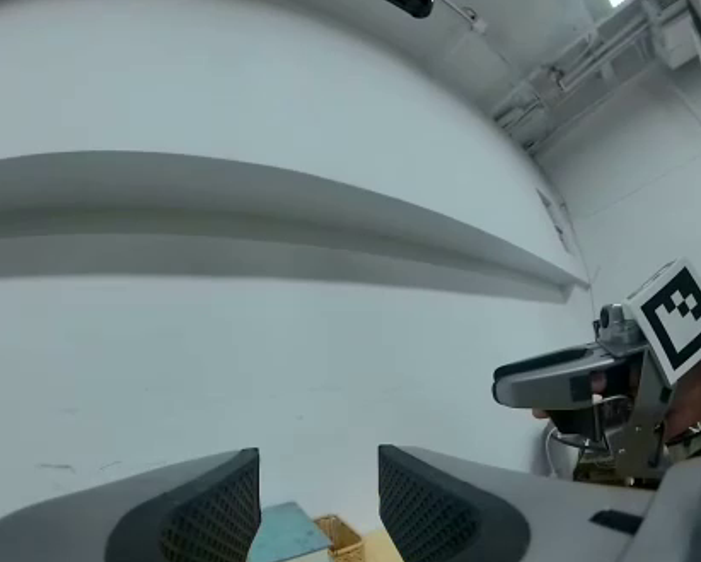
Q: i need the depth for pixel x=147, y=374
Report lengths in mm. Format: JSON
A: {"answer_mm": 341}
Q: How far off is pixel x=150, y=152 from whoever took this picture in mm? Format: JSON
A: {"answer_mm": 345}
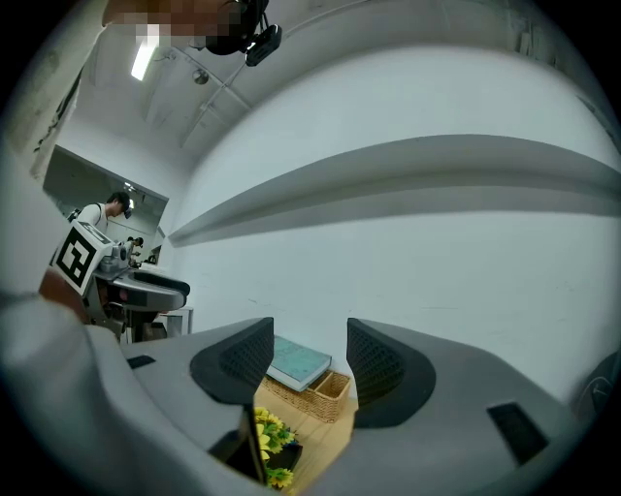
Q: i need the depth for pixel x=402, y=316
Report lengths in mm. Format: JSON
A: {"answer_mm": 347}
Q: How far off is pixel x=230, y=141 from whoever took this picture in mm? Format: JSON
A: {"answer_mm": 1248}
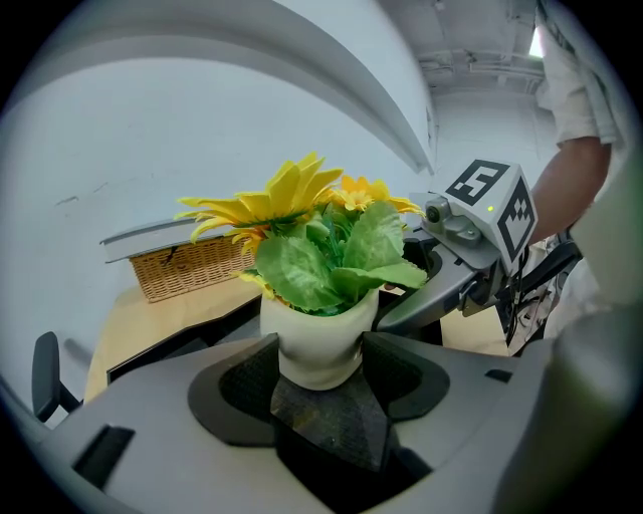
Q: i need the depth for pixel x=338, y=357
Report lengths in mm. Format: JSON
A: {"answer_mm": 92}
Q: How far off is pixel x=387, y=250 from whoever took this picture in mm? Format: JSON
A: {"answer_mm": 90}
